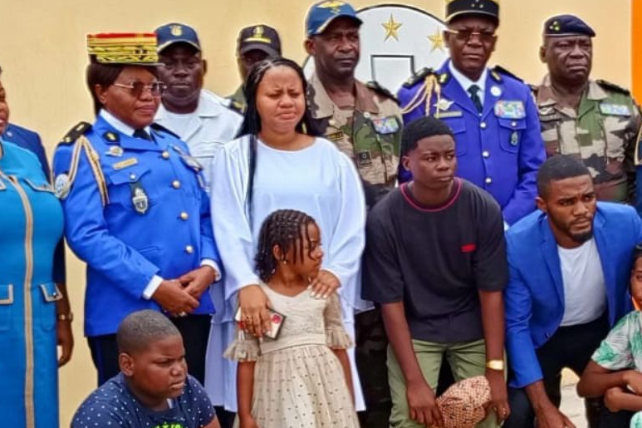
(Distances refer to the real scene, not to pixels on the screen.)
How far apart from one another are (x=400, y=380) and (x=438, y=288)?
1.22 feet

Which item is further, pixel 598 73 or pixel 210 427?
pixel 598 73

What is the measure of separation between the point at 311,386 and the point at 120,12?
2930mm

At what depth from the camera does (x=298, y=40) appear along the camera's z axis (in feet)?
24.0

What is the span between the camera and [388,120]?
553cm

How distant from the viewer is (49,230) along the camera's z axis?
4.49 metres

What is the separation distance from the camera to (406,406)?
5.01 m

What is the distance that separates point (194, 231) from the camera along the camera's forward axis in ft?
15.8

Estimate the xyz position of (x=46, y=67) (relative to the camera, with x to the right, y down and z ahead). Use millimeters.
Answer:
(-1338, -713, 6714)

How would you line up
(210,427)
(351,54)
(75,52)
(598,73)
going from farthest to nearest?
(598,73) → (75,52) → (351,54) → (210,427)

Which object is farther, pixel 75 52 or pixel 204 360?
pixel 75 52

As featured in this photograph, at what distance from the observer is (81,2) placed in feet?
22.3

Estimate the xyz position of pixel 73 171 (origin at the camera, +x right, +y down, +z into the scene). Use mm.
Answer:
(-844, -143, 4665)

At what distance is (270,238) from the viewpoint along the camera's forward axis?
15.3ft

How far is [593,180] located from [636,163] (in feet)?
0.84

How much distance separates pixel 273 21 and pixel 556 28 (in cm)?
173

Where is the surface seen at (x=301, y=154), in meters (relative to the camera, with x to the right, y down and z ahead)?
(-0.07, -0.22, 4.96)

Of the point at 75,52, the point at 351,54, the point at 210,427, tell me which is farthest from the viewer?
the point at 75,52

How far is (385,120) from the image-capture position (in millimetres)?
5521

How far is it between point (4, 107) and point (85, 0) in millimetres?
2495

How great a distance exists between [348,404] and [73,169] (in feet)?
4.08

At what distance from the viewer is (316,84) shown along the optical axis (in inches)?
217
